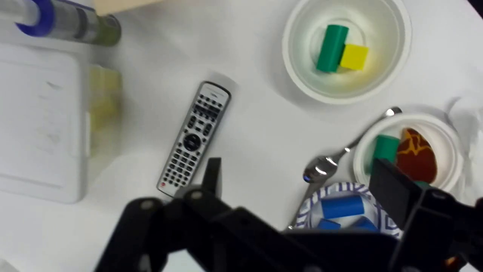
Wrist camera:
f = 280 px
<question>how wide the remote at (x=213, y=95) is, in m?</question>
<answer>~0.050 metres</answer>
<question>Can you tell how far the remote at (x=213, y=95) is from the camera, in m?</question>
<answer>~0.425 metres</answer>
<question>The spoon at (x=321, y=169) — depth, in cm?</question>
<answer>~44.6 centimetres</answer>
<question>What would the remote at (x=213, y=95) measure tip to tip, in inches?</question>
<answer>~8.1 inches</answer>
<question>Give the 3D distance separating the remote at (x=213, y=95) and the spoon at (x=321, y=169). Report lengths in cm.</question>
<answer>~20.8 centimetres</answer>
